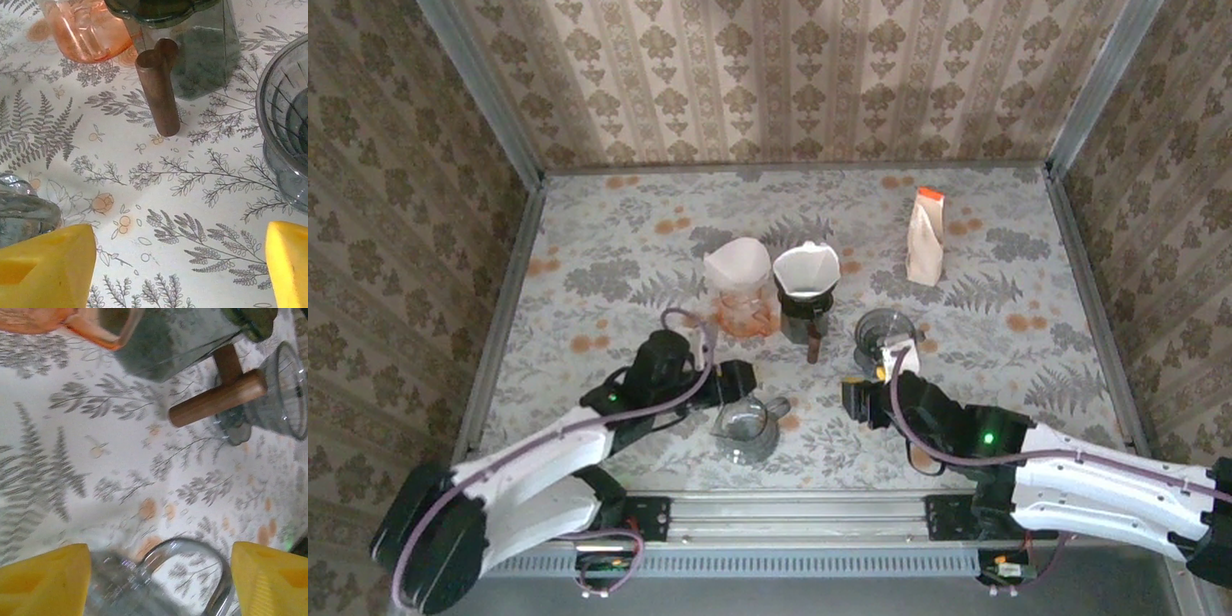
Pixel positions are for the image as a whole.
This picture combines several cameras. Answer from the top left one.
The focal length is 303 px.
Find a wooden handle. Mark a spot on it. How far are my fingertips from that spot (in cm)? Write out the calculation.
Where the fingertips would meet: pixel (180, 237), depth ≈ 9.3 cm
Wooden handle: pixel (159, 87), depth ≈ 19.6 cm
Forward = object depth − fingertip depth = 19.6 − 9.3 = 10.3 cm
Right of the fingertips ≈ -1.2 cm
Down from the fingertips ≈ -5.8 cm
Distance = √(forward² + right² + down²) = √(10.3² + (-1.2)² + (-5.8)²) = 11.9 cm
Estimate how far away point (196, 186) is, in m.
0.24
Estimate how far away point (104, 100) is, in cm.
30.2
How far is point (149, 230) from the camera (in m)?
0.23
